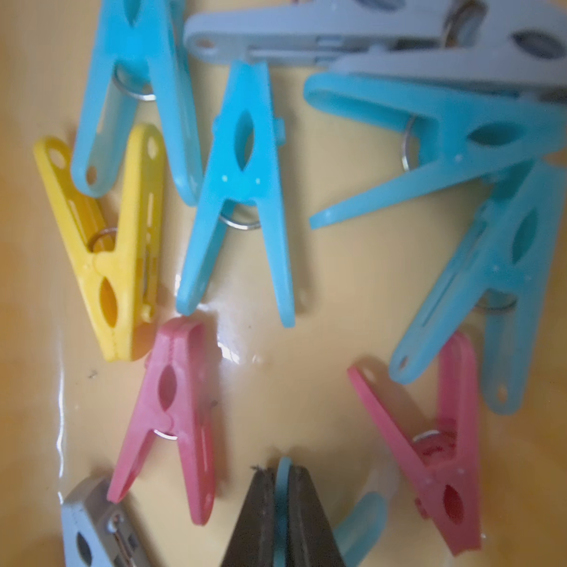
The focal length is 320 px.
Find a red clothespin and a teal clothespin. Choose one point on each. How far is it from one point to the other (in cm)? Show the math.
Red clothespin: at (436, 459), depth ≈ 8.3 cm
Teal clothespin: at (137, 54), depth ≈ 7.0 cm
Offset across the image ≈ 11.5 cm
Depth offset = 8.3 − 7.0 = 1.3 cm
Distance = √(offset across the image² + depth offset²) = √(11.5² + 1.3²) = 11.6 cm
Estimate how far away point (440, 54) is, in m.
0.065
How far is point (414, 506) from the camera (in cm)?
9.5
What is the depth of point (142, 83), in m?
0.078
